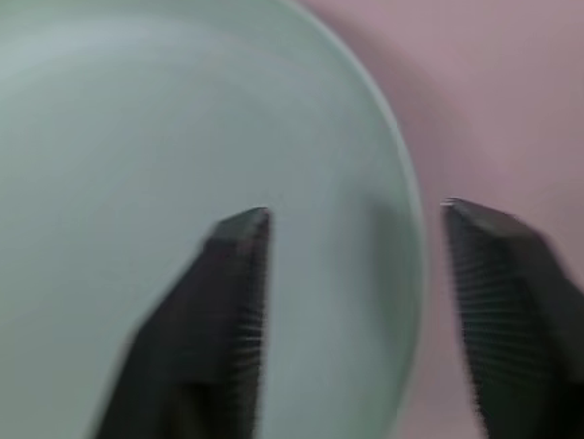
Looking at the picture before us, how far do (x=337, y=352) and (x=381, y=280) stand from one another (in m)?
0.02

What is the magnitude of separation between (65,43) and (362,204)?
121 mm

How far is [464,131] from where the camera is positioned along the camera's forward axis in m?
0.15

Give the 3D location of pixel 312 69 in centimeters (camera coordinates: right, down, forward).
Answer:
(0.7, -4.6, 16.1)

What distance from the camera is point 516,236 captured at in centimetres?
7.8

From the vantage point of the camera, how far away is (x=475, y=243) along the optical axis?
85mm

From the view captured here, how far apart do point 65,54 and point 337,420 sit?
15.0 cm

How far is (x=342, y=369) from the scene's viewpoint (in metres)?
0.13

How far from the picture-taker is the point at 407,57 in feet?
0.54

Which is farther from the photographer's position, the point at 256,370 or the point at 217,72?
the point at 217,72

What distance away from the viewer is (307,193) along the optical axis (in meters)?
0.15

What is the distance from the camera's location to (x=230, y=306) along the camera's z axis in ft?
0.23

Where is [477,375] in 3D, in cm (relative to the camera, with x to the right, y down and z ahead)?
(3.0, 2.5, 8.5)

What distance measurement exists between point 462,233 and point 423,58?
0.290 feet

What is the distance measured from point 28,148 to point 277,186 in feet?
0.28

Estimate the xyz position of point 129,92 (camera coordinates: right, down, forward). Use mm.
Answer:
(-54, -43, 175)

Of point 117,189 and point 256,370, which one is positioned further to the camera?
point 117,189

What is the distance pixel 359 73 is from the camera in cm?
15.7

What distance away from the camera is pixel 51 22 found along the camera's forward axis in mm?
183

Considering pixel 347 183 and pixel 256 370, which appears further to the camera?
pixel 347 183

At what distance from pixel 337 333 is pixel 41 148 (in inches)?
4.53
